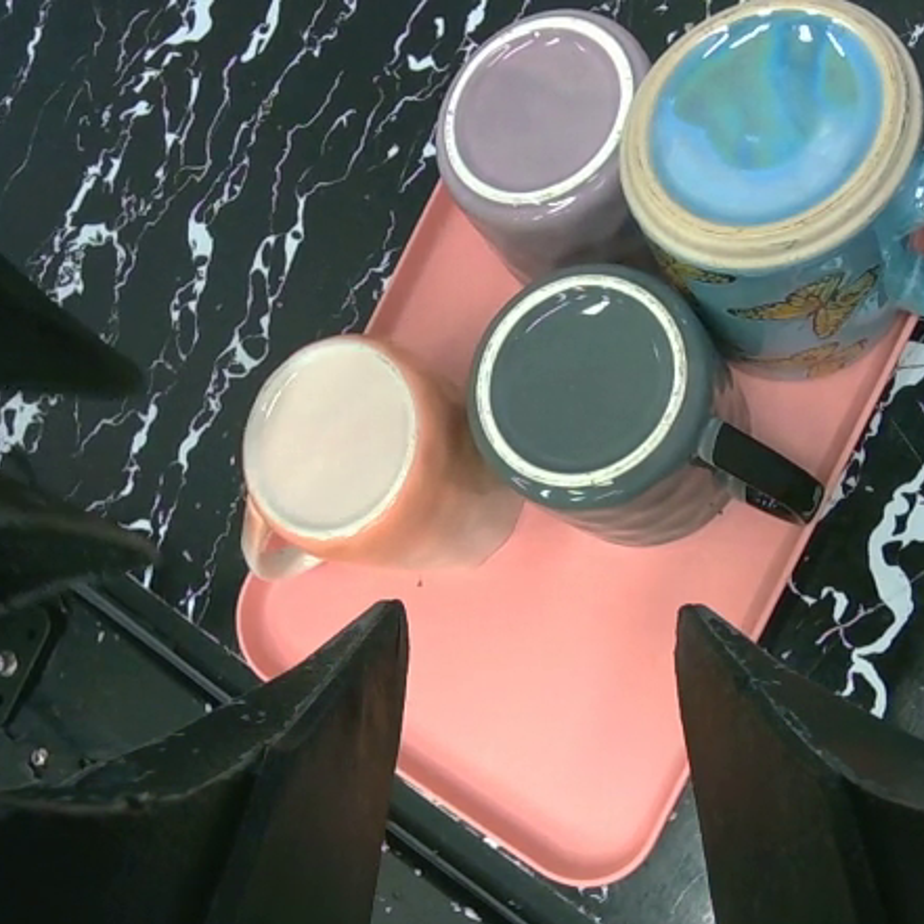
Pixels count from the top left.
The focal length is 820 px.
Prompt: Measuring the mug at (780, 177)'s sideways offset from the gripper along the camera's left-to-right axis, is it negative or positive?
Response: Positive

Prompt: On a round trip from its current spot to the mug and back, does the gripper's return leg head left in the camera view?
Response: Yes

